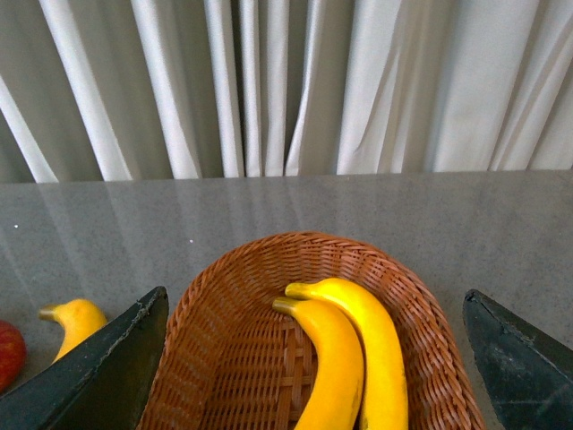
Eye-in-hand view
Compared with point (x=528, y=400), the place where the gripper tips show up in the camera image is higher.
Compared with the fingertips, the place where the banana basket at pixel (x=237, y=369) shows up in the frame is lower.
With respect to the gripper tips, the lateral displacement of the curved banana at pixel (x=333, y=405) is 0.025 m to the right.
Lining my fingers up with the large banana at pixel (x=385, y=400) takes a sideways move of 0.064 m to the right.
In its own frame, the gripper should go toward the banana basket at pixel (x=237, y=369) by 0.054 m to the left and 0.215 m down.
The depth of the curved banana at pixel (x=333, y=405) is 0.249 m.
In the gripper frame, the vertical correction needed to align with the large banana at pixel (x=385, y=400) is 0.173 m down.
